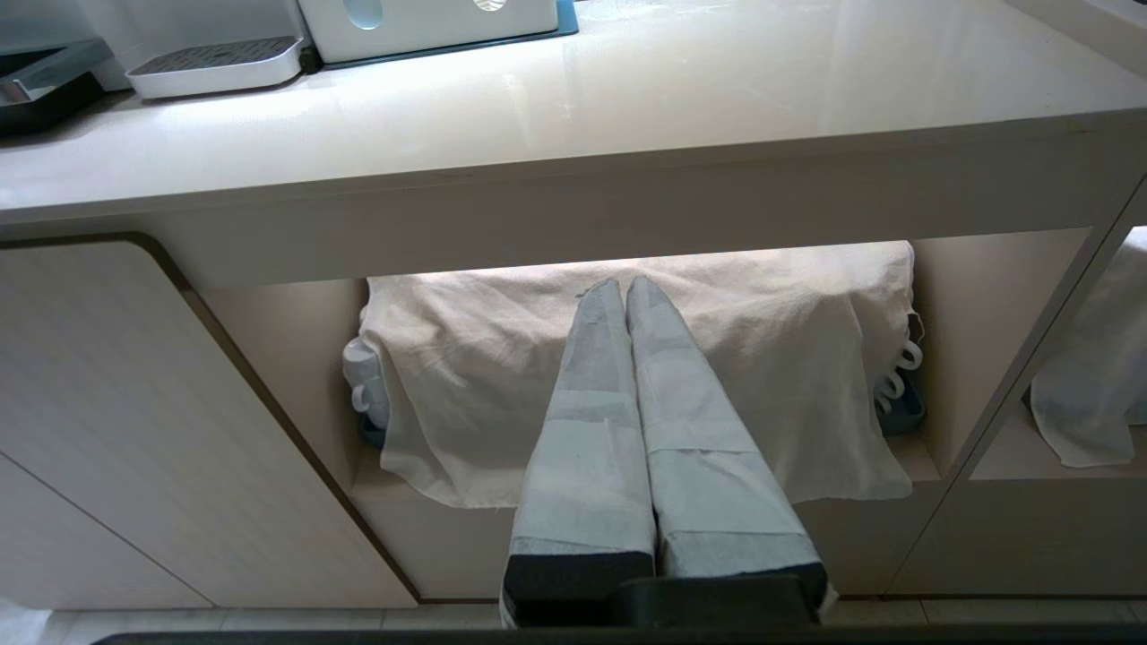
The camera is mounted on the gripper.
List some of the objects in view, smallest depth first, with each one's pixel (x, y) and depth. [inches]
1. beige cloth: [799, 341], 28.9 in
2. beige cloth: [1088, 391], 29.8 in
3. blue tray: [908, 412], 31.4 in
4. blue tray: [374, 436], 33.8 in

